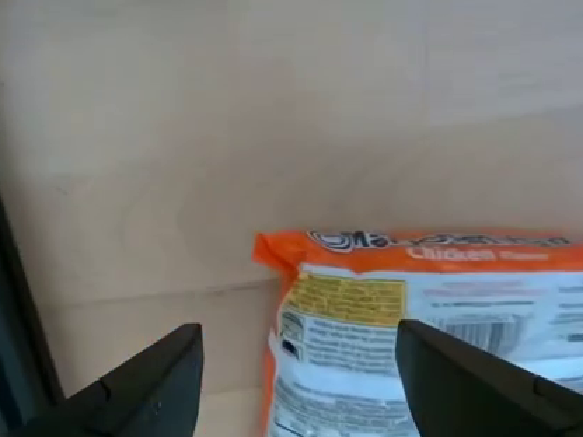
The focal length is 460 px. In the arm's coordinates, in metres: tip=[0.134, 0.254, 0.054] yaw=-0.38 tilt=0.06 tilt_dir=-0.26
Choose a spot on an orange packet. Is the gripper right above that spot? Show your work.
Orange packet: at (360, 367)
Where the gripper would land: (282, 287)
Offset right in the image ≈ 0.021 m
Offset up in the image ≈ -0.020 m
Image right, in the arm's axes = (cos(yaw), sin(yaw)) = (cos(-0.38), sin(-0.38)) = (0.929, -0.371)
Image up, in the arm's axes = (-sin(yaw), cos(yaw)) = (0.371, 0.929)
Move = offset right * image right + offset up * image up = 0.021 * (0.929, -0.371) + (-0.020) * (0.371, 0.929) = (0.012, -0.026) m
Target = tip + move = (0.134, 0.254) + (0.012, -0.026) = (0.146, 0.228) m
Length of the move = sqrt(0.012^2 + (-0.026)^2) = 0.029 m
Lined up (within 0.02 m)? 0.029 >= 0.02, so no
